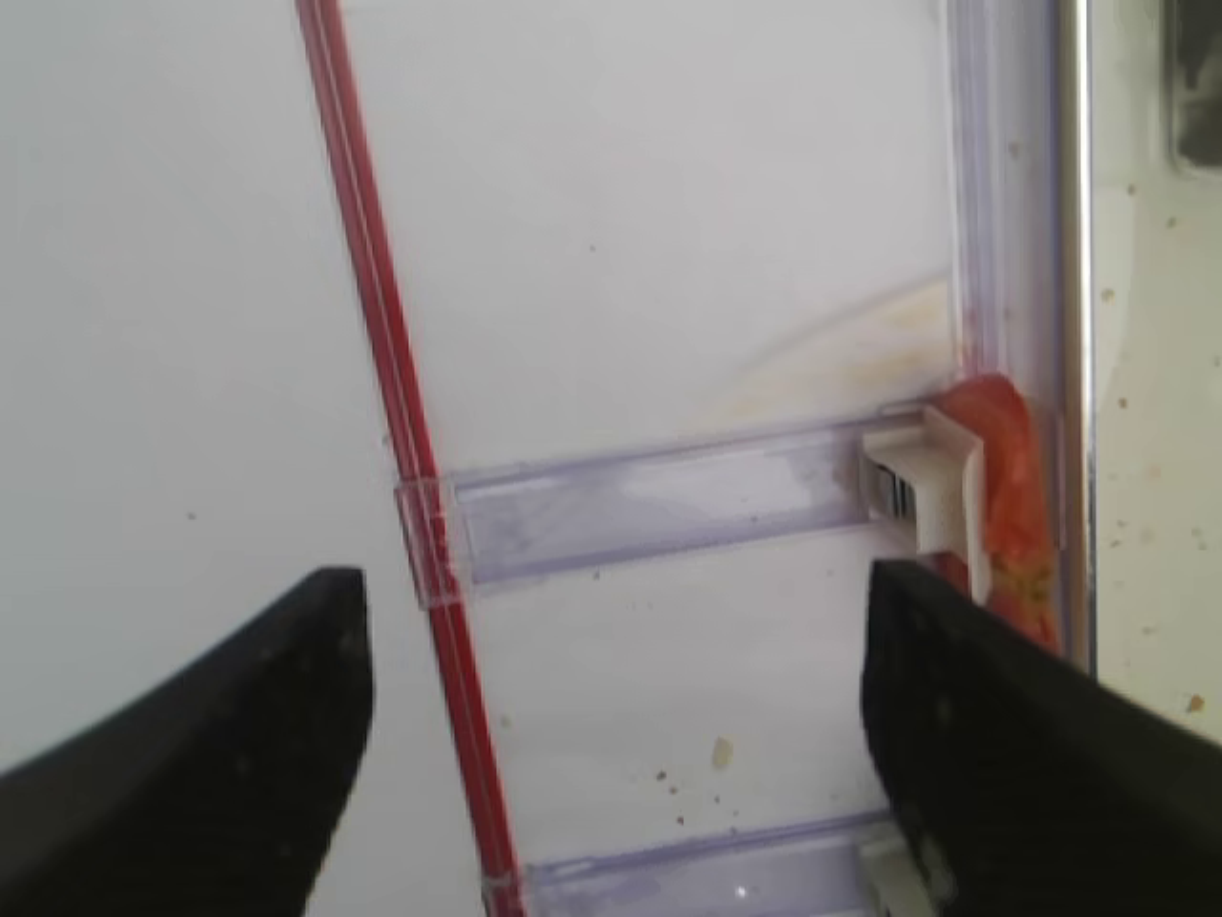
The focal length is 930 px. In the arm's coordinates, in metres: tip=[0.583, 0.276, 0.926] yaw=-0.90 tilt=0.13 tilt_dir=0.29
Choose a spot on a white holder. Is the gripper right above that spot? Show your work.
White holder: pixel (927, 493)
Spot straight below the gripper: (585, 382)
Gap right in the image ~ 0.083 m
Gap up in the image ~ -0.018 m
Image right, in the arm's axes = (cos(yaw), sin(yaw)) = (cos(-0.90), sin(-0.90)) = (0.622, -0.783)
Image up, in the arm's axes = (-sin(yaw), cos(yaw)) = (0.783, 0.622)
Move = gap right * image right + gap up * image up = 0.083 * (0.622, -0.783) + (-0.018) * (0.783, 0.622) = (0.038, -0.076) m
Target = tip + move = (0.583, 0.276) + (0.038, -0.076) = (0.621, 0.200) m
Length of the move = sqrt(0.038**2 + (-0.076)**2) = 0.085 m
Lined up (within 0.02 m)? 0.085 >= 0.02, so no
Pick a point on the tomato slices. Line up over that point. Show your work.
Tomato slices: pixel (1011, 501)
Spot straight below the gripper: (585, 382)
Gap right in the image ~ 0.098 m
Gap up in the image ~ -0.016 m
Image right, in the arm's axes = (cos(yaw), sin(yaw)) = (cos(-0.90), sin(-0.90)) = (0.622, -0.783)
Image up, in the arm's axes = (-sin(yaw), cos(yaw)) = (0.783, 0.622)
Move = gap right * image right + gap up * image up = 0.098 * (0.622, -0.783) + (-0.016) * (0.783, 0.622) = (0.048, -0.087) m
Target = tip + move = (0.583, 0.276) + (0.048, -0.087) = (0.631, 0.189) m
Length of the move = sqrt(0.048**2 + (-0.087)**2) = 0.099 m
Lined up already (within 0.02 m)? 0.099 >= 0.02, so no
